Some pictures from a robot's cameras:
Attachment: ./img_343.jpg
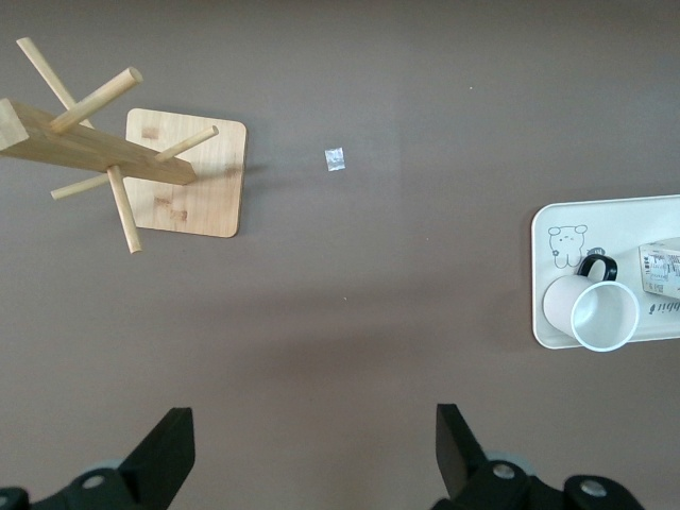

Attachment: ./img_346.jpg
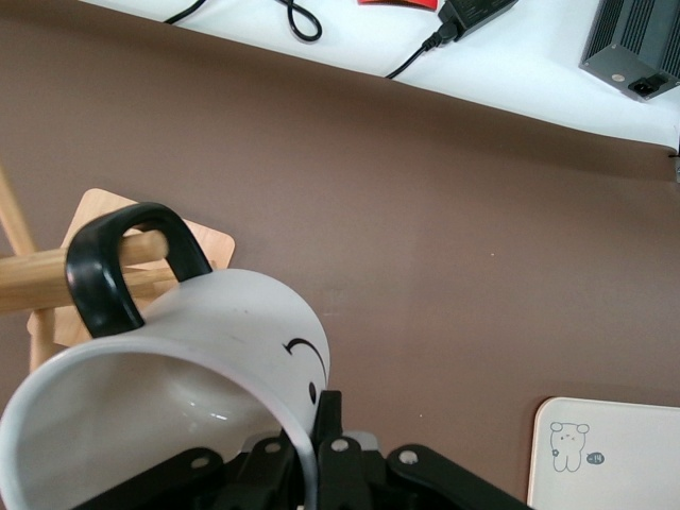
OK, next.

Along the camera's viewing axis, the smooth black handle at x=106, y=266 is 4 in out.
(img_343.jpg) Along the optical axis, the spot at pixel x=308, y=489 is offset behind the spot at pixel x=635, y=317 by 4 in.
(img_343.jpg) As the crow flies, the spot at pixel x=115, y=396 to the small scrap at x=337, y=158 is 19 in.
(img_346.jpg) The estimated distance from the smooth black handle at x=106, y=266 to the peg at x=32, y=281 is 3 in.
